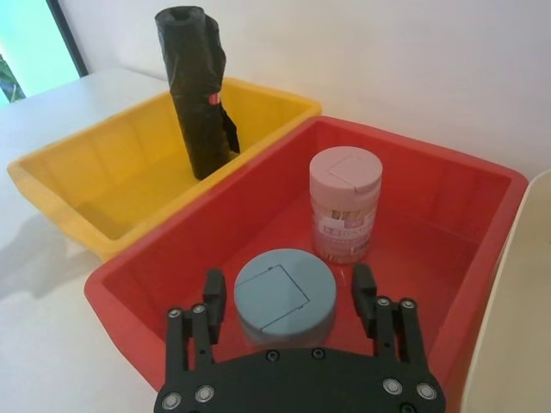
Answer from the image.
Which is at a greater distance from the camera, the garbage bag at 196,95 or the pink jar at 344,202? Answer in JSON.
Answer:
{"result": "garbage bag"}
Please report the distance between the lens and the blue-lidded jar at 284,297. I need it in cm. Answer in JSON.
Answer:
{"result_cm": 15.7}
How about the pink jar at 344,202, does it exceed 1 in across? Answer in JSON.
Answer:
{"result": true}
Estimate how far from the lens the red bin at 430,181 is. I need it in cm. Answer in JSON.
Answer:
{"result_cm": 26.6}
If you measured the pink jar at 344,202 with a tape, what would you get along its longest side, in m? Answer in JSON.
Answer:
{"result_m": 0.089}
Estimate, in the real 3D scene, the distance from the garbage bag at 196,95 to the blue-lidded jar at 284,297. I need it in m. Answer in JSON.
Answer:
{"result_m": 0.214}
